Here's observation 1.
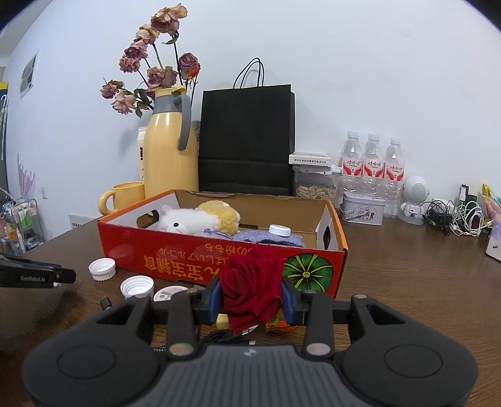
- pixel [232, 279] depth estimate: 4.6 inches.
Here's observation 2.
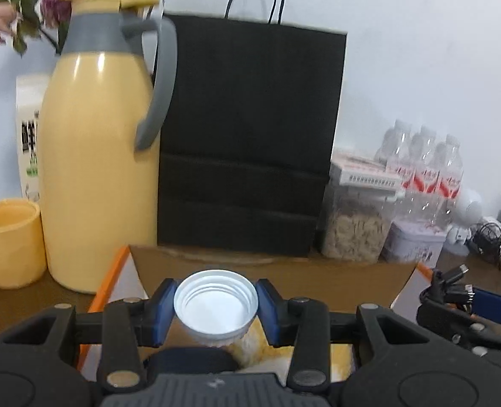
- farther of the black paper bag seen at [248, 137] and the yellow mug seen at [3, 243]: The black paper bag.
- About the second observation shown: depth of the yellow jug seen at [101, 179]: 10.8 inches.
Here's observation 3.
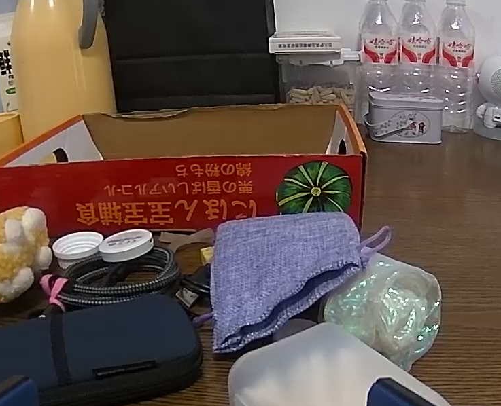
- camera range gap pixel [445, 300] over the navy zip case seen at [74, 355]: 3.4 inches.
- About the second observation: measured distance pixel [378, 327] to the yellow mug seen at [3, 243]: 13.6 inches.
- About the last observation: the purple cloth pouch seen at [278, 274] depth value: 11.3 inches.
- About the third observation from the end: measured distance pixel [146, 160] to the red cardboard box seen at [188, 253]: 14.1 inches.
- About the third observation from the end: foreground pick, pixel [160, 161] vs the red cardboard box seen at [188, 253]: The red cardboard box seen at [188, 253].
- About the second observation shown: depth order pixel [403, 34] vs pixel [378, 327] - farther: Pixel [403, 34].
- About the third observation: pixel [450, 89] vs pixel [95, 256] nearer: Pixel [95, 256].
